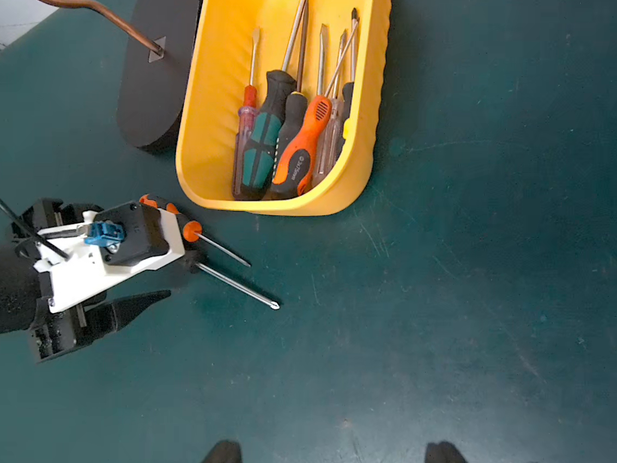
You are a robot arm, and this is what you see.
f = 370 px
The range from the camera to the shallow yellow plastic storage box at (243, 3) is thirty-seven centimetres.
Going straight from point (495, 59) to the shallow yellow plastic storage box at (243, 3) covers twenty-four centimetres.
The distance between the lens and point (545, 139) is twenty-five centimetres.
